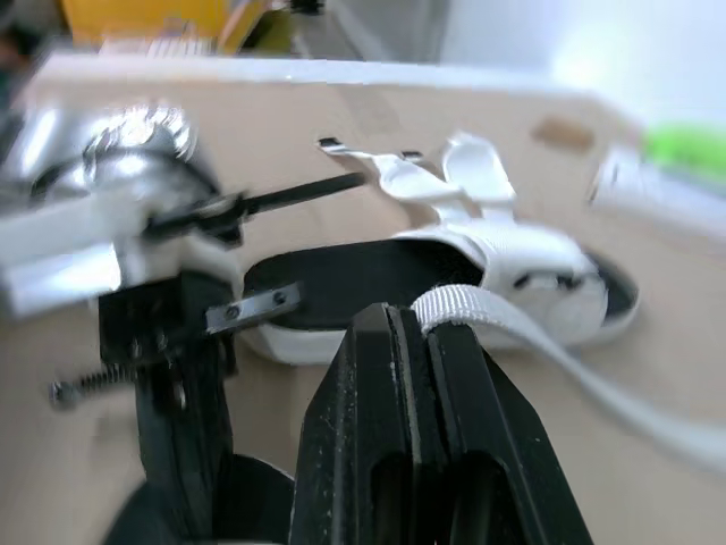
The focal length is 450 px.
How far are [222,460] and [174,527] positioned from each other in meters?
0.03

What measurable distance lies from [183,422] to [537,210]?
38.5 cm

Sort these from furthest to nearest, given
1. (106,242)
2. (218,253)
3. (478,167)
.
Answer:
(478,167), (218,253), (106,242)

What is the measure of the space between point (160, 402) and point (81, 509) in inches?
2.55

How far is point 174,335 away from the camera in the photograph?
16.8 cm

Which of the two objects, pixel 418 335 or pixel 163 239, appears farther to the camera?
pixel 163 239

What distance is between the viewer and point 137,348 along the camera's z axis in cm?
16.4

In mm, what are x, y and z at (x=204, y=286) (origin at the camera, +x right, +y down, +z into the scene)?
(-67, 5, 187)

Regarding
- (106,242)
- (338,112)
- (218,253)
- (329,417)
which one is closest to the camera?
(329,417)

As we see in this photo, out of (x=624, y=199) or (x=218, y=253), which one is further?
(x=624, y=199)

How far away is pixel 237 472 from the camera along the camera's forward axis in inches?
7.18

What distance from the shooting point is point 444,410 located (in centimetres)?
6.1

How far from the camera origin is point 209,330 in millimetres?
177

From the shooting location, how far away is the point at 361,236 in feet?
1.16

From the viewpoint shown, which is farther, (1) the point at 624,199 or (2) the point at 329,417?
(1) the point at 624,199

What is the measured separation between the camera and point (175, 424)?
170 millimetres

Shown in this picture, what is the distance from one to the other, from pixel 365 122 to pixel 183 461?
0.46 meters

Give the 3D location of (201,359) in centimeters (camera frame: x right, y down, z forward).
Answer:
(-6.6, 3.5, 18.0)

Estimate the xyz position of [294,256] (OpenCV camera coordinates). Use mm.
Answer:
(-43, -11, 281)

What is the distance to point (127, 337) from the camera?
16.5 centimetres

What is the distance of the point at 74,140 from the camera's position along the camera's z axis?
0.22 m

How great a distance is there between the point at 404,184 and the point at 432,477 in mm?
324

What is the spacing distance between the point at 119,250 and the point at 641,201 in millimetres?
480
